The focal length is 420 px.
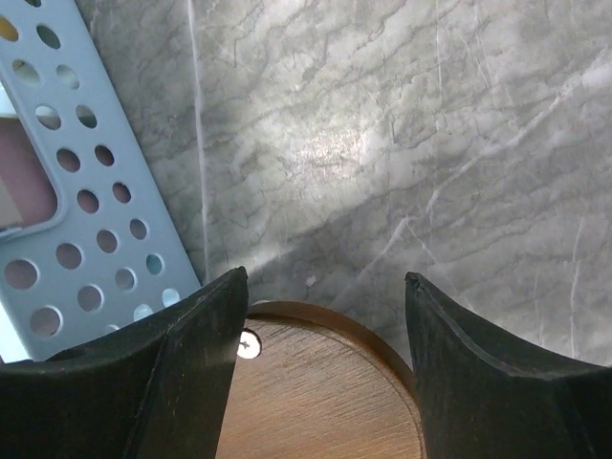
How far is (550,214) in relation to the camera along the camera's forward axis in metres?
0.128

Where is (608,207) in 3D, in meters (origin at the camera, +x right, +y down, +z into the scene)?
(0.094, -0.007, 0.121)

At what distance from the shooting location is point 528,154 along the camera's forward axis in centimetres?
12.5

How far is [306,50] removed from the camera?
0.469 ft

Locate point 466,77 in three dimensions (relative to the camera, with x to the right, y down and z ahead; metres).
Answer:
(0.051, -0.048, 0.126)

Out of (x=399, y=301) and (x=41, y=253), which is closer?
(x=41, y=253)

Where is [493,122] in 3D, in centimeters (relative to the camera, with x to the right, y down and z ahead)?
(6.0, -3.4, 12.7)

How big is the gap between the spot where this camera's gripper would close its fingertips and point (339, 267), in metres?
0.014

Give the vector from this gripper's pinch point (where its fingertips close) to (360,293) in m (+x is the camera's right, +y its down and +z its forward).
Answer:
(0.015, 0.007, 0.012)

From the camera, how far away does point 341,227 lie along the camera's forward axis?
15.6 cm

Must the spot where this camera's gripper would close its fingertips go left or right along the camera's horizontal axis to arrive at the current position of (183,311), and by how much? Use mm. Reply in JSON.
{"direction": "left", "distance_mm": 37}

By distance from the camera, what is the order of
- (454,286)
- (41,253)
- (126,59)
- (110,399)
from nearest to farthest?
(110,399) → (41,253) → (454,286) → (126,59)

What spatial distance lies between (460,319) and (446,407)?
0.064 ft

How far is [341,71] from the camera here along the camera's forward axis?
14.0cm

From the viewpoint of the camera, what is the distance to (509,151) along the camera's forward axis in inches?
5.01

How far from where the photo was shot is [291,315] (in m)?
0.142

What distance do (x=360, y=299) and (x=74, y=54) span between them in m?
0.142

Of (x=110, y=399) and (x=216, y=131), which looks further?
(x=216, y=131)

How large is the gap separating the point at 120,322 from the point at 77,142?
0.210ft

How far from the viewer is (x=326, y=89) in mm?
144

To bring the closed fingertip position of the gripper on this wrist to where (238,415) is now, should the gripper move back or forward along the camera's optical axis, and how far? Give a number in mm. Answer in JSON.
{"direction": "forward", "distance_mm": 25}

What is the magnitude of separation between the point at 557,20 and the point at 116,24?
158 mm

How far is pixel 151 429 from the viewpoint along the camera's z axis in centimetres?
7.7

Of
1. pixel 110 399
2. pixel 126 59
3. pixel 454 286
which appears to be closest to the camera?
pixel 110 399

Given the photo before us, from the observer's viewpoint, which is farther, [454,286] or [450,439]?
[454,286]

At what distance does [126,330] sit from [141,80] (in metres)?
0.116

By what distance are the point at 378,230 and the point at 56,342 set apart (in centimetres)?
10.6
